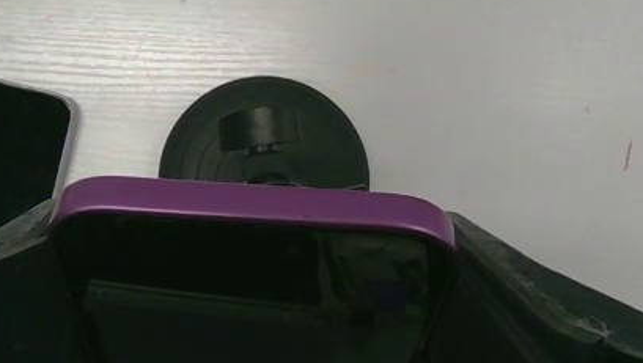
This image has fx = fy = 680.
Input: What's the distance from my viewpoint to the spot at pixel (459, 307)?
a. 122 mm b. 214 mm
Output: a. 122 mm
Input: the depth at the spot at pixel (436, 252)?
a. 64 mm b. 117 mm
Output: b. 117 mm
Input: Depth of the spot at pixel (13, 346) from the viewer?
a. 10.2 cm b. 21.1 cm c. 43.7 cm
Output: a. 10.2 cm
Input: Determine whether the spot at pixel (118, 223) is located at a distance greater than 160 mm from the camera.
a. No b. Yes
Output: a. No
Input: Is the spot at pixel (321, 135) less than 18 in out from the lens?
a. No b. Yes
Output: b. Yes
